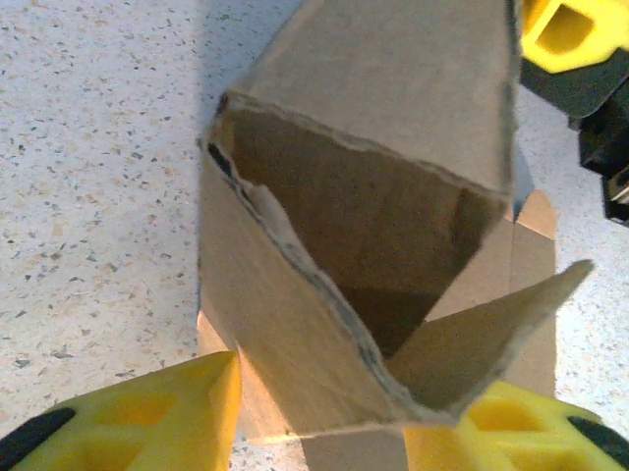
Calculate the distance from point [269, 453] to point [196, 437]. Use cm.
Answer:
12 cm
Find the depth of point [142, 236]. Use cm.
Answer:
17 cm
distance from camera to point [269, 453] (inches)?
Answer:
6 in
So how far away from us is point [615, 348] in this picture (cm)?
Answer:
32 cm
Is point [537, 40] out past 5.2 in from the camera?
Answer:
no
